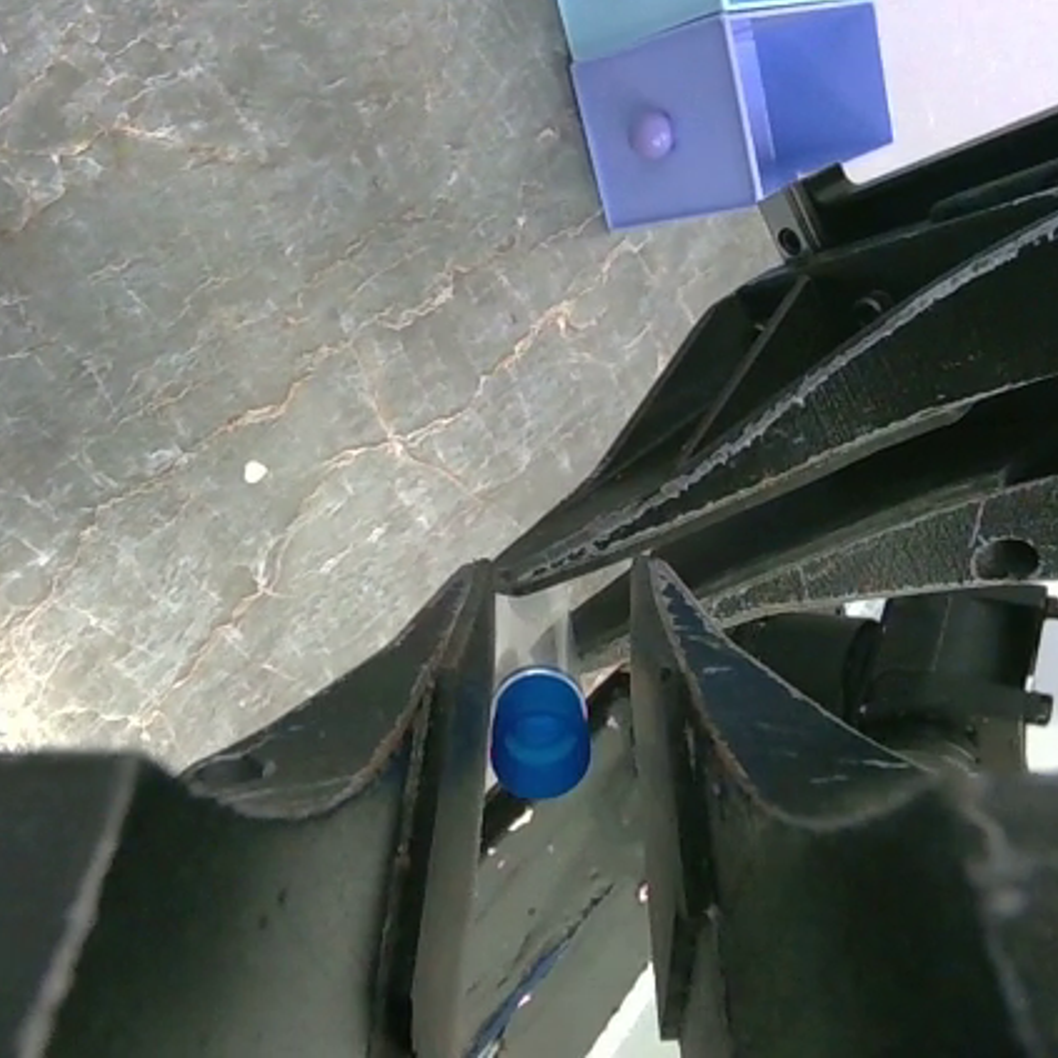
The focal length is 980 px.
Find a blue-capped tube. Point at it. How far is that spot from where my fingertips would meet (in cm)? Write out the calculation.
Where the fingertips would meet: at (560, 584), depth ≈ 14.9 cm
Blue-capped tube: at (536, 736), depth ≈ 12.5 cm
Ahead = object depth - fingertip depth = 12.5 - 14.9 = -2.4 cm
Right of the fingertips ≈ -0.3 cm
Down from the fingertips ≈ 1.6 cm
Distance = √(ahead² + right² + down²) = √((-2.4)² + (-0.3)² + 1.6²) = 2.9 cm
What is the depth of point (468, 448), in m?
0.37
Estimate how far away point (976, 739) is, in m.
0.40
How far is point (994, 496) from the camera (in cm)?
14.4
